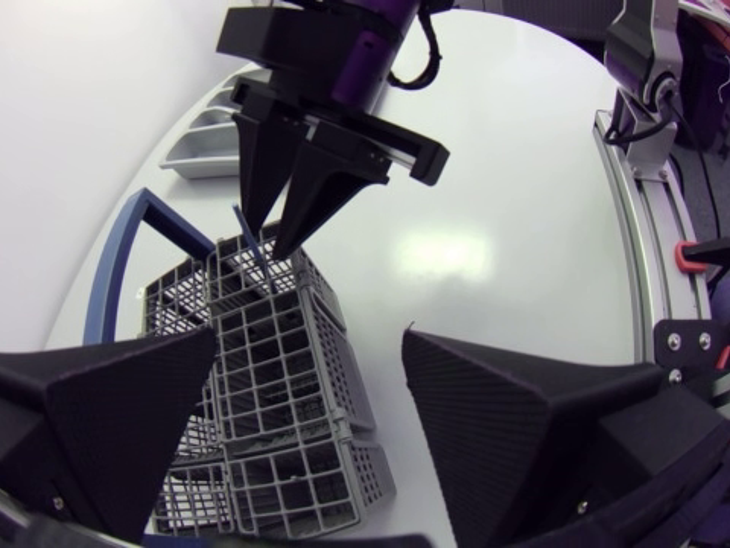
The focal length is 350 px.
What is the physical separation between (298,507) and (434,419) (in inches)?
5.31

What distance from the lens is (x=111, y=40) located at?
1.623 ft

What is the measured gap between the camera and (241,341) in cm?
22.4

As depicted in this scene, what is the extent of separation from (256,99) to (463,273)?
23.9 centimetres

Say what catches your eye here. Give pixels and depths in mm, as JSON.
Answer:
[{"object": "grey cutlery basket", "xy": [265, 382], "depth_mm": 204}, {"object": "pale drawer organizer", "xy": [199, 140], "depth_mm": 540}]

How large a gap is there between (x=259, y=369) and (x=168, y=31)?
37.19 inches

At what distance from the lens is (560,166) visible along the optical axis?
352 millimetres

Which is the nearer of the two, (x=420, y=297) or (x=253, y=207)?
(x=253, y=207)

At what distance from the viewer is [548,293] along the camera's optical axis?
29.2 centimetres

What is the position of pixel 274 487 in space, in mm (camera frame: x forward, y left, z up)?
(165, 47, -123)

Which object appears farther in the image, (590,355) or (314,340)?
(590,355)

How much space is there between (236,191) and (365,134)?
379 millimetres

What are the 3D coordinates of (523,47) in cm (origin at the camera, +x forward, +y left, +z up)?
(48.9, -31.2, 40.4)

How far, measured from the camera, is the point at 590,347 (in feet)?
0.84

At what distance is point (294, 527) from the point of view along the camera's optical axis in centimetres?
15.3

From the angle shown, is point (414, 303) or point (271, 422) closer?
point (271, 422)

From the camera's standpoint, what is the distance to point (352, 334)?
12.84 inches

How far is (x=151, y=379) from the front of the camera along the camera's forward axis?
0.208 ft
